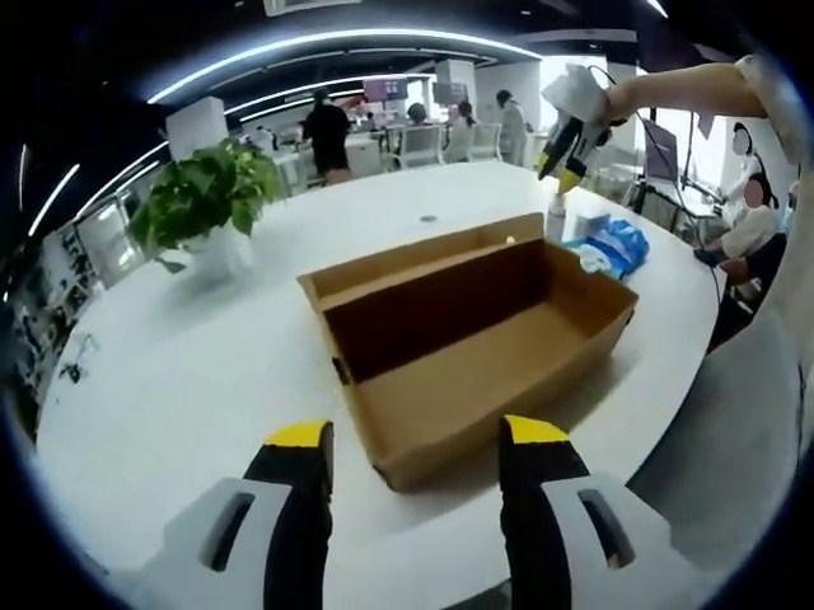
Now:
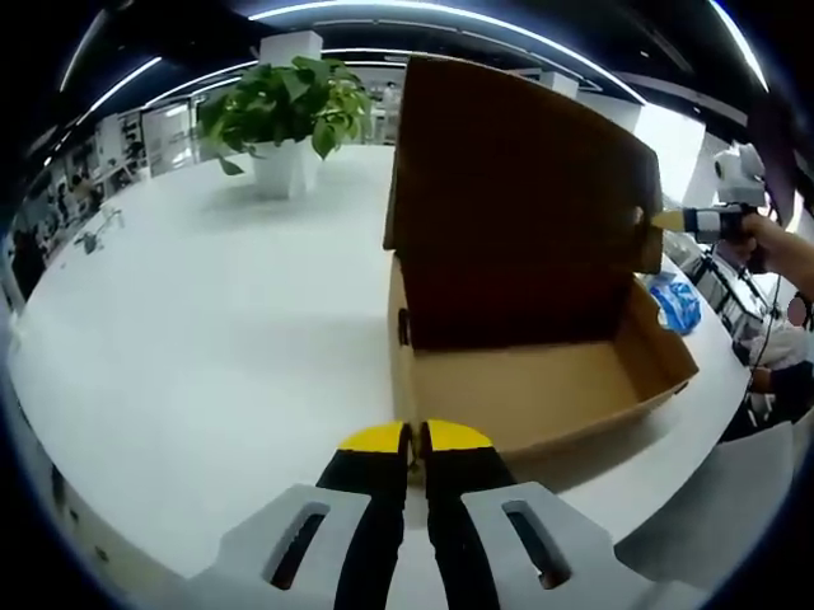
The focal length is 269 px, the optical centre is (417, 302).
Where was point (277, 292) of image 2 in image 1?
[249, 369]
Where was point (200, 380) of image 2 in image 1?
[213, 463]
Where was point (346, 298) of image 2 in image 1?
[305, 355]
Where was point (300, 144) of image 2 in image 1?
[225, 227]
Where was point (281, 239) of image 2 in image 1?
[238, 320]
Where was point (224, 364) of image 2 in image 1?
[227, 443]
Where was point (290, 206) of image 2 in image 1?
[238, 284]
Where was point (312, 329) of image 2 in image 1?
[286, 392]
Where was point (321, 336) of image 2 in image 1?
[294, 395]
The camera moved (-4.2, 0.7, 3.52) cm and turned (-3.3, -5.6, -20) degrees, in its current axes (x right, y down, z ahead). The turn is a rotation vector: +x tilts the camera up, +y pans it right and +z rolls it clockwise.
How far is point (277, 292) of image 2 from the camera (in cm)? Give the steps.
Same point in image 1: (249, 369)
Lens distortion: too large to triangulate
Estimated depth: about 28.3 cm
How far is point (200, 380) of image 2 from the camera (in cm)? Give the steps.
Same point in image 1: (213, 463)
Lens distortion: too large to triangulate
Estimated depth: about 18.6 cm
